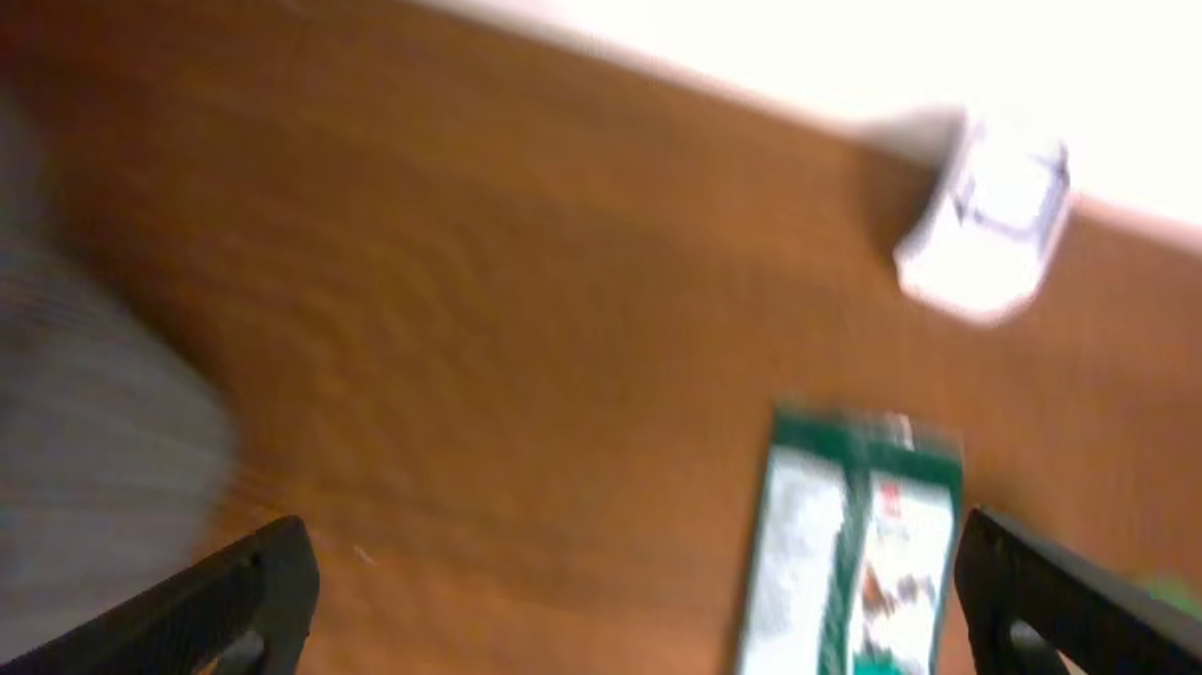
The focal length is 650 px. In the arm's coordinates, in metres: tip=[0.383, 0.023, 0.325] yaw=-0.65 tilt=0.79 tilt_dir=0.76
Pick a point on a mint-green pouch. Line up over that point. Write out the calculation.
Mint-green pouch: pixel (863, 480)
Going straight down, the gripper lands at: (551, 539)
Offset right in the image ≈ 0.216 m
Offset up in the image ≈ 0.041 m
Image right, in the arm's axes = (cos(yaw), sin(yaw)) = (cos(-0.65), sin(-0.65)) = (0.796, -0.605)
Image up, in the arm's axes = (-sin(yaw), cos(yaw)) = (0.605, 0.796)
Move = offset right × image right + offset up × image up = 0.216 × (0.796, -0.605) + 0.041 × (0.605, 0.796) = (0.197, -0.098) m
Goal = tip + move = (0.383, 0.023) + (0.197, -0.098) = (0.580, -0.075) m
Length of the move = √(0.197² + (-0.098)²) = 0.220 m
Lined up before the move (within 0.02 m)? 0.220 ≥ 0.02, so no
